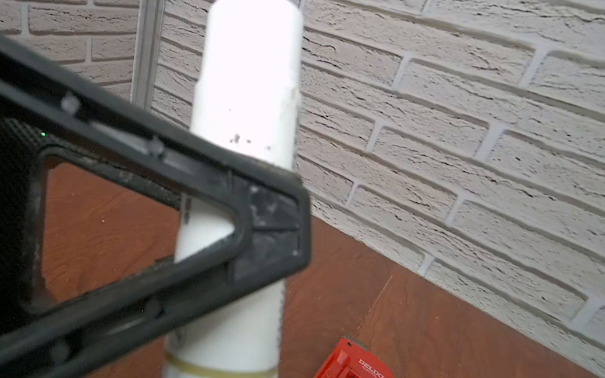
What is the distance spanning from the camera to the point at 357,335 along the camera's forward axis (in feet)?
1.478

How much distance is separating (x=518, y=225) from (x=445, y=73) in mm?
207

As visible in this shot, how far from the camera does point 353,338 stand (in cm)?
44.3

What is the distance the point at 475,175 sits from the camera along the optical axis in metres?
0.581

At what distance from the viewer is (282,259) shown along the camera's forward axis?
0.074 meters

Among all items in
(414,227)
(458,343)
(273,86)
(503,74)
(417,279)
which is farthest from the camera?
(414,227)

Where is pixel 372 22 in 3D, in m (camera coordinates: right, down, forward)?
(0.090, -0.222, 0.583)

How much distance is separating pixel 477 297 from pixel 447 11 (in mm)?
366

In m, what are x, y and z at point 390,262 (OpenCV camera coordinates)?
(0.117, 0.100, 0.605)

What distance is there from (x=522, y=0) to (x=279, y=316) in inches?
21.58

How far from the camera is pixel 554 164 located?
54.5 cm

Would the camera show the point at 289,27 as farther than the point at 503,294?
No

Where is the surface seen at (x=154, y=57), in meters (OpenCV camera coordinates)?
(-0.308, -0.256, 0.752)

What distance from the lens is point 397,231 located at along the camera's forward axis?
0.639 meters

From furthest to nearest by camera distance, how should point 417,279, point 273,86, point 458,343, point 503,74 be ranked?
point 417,279 → point 503,74 → point 458,343 → point 273,86

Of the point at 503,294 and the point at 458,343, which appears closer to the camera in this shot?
the point at 458,343

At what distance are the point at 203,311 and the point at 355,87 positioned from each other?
58.0cm

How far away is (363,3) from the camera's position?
1.904ft

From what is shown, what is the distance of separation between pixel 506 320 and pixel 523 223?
0.131 meters

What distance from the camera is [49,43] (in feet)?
1.834

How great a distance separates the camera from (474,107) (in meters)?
0.562

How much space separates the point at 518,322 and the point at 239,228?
625mm

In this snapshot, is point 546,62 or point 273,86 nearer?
point 273,86
